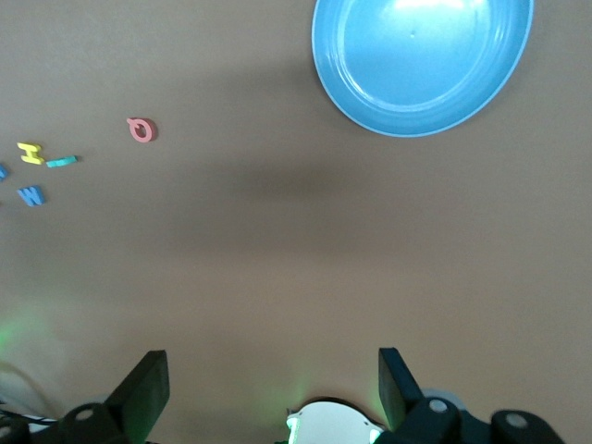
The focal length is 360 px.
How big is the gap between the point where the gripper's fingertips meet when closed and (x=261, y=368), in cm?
54.5

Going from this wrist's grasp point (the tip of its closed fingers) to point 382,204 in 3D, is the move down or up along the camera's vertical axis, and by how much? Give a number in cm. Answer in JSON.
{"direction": "up", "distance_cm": 8.3}

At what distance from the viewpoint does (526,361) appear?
20.29 inches

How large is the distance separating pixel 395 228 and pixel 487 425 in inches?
14.65

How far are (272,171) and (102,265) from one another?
0.381m

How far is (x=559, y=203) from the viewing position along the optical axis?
400mm

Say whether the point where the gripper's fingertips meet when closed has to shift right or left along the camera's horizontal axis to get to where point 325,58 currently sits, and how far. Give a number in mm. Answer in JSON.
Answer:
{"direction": "right", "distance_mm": 39}

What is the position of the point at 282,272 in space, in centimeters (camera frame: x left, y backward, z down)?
(2.3, -54.3, 7.4)

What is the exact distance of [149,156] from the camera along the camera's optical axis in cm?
50.0

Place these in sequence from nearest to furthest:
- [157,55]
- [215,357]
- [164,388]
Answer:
[164,388] → [157,55] → [215,357]

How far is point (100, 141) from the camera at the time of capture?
0.507m

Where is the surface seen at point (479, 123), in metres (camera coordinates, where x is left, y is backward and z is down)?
(-0.195, -0.381, -0.107)

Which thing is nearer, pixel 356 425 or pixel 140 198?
pixel 140 198

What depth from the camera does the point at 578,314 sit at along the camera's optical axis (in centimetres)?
46.2

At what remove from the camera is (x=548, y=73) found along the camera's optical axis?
346 mm

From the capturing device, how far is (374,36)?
1.193 ft

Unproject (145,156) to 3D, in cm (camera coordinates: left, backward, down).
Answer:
(21.4, -50.1, -9.4)

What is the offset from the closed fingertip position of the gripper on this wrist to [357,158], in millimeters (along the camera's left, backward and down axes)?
(-82, -268, -138)

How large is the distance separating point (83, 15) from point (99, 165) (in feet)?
0.644

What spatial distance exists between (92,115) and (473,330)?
0.616 m

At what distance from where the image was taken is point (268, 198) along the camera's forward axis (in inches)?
19.18

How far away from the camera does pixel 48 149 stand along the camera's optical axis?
0.536 m

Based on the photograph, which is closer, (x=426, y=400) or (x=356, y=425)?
(x=426, y=400)

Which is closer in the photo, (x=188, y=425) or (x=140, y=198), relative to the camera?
(x=140, y=198)

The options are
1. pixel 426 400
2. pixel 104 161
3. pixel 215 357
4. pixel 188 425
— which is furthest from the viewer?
pixel 188 425

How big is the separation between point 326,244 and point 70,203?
421mm

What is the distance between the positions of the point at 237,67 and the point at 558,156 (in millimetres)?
367
